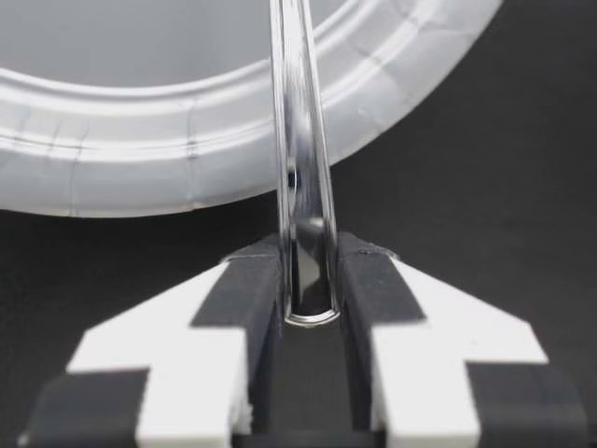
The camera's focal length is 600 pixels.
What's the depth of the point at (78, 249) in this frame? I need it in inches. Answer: That's 7.3 inches.
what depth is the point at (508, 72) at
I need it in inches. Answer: The camera is 8.1 inches from the point at (508, 72).
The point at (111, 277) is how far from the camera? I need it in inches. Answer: Depth: 7.4 inches.
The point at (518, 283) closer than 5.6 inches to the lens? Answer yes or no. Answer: no
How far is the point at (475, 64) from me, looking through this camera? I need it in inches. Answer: It's about 7.9 inches away.
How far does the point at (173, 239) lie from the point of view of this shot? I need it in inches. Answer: The depth is 7.5 inches.
